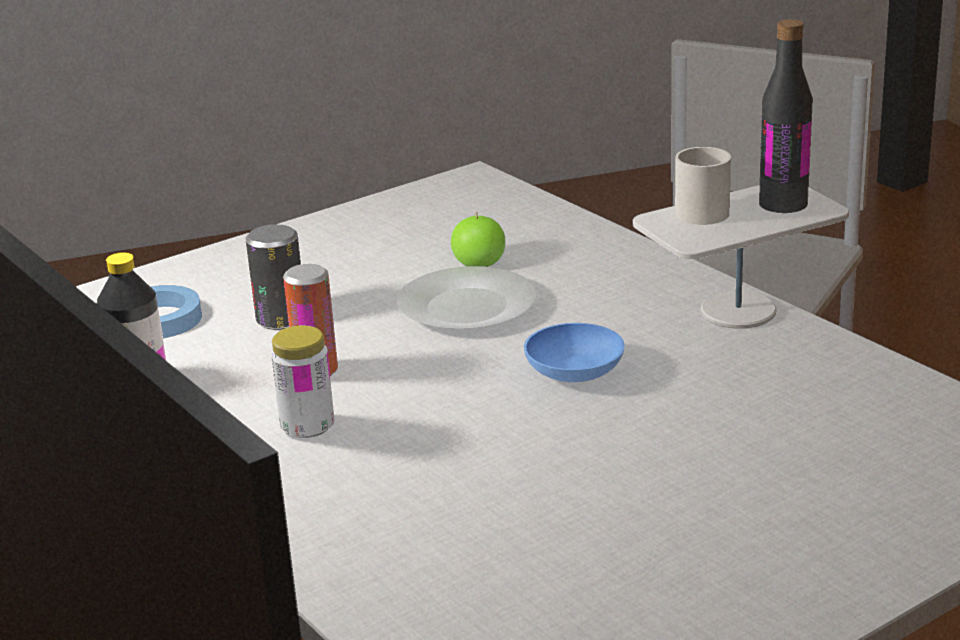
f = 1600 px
[request] What's nearer the camera in this picture, the plate at (466, 297) or the jar at (302, 381)?
[reply] Measured from the camera, the closer of the plate at (466, 297) and the jar at (302, 381) is the jar.
[request] Let me know whether point (592, 244) is farther from the camera than 1.3m. True or false?
[reply] True.
[request] Work out how far the bottle at (786, 127) is from the camera's viewpoint. Measure in m.
[reply] Measured from the camera, the bottle at (786, 127) is 1.91m away.
[request] Which one is deeper in the image, point (330, 407) or point (647, 263)?
[reply] Comparing point (330, 407) and point (647, 263), the more distant object is point (647, 263).
[request] Point (299, 334) and point (403, 301): which of them is farther from the lens?
[reply] Between point (299, 334) and point (403, 301), the more distant from the lens is point (403, 301).
[request] How much distance separates the camera from the mug at (702, 185), in m?
[reply] The depth of the mug at (702, 185) is 1.92m.
[request] Let me know whether point (303, 460) is farther from the camera than 4m. True or false?
[reply] False.
[request] What's the straight distance from point (592, 244) over to the plate at (466, 297), in m?
[reply] As the crow flies, point (592, 244) to the plate at (466, 297) is 0.24m.
